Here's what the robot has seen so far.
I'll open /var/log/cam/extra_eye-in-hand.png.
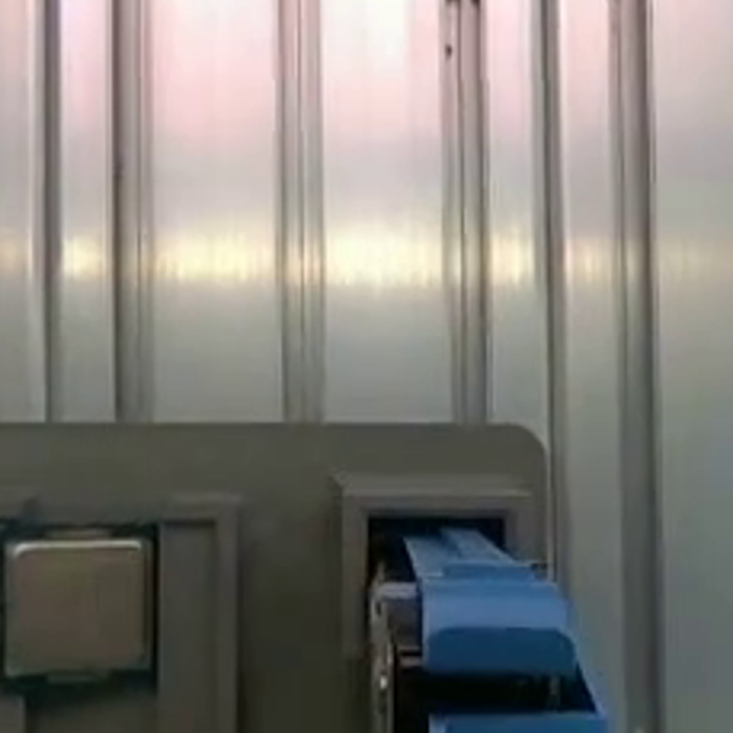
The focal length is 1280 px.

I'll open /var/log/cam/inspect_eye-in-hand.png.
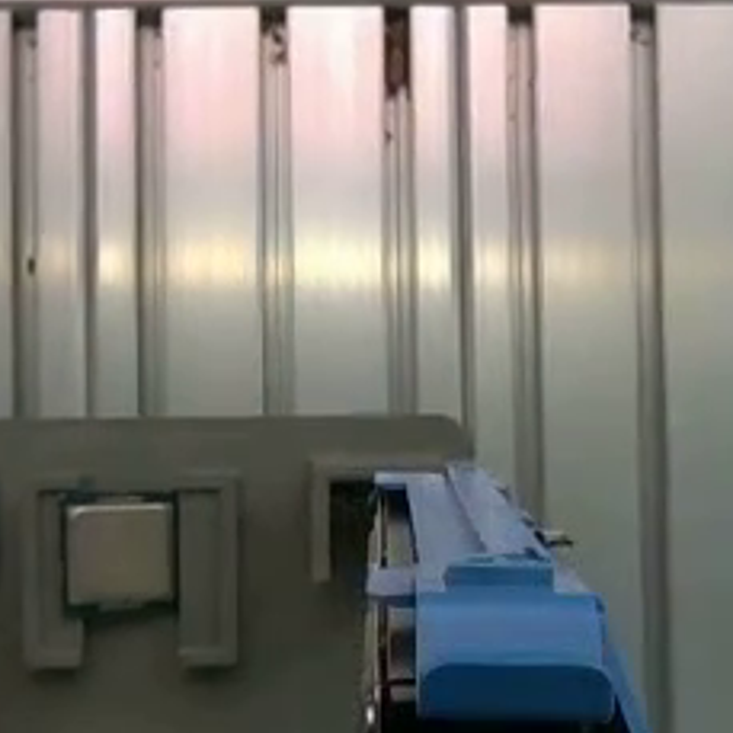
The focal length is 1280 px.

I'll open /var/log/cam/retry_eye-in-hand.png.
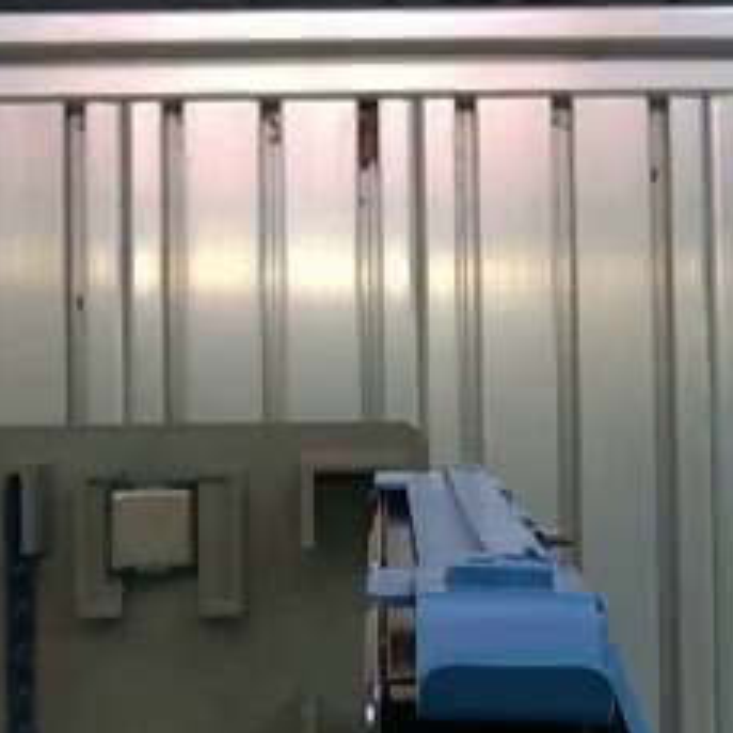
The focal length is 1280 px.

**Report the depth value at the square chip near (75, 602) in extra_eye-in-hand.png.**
It's about 11.1 in away.

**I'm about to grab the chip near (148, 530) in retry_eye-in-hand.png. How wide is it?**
Roughly 1.3 in.

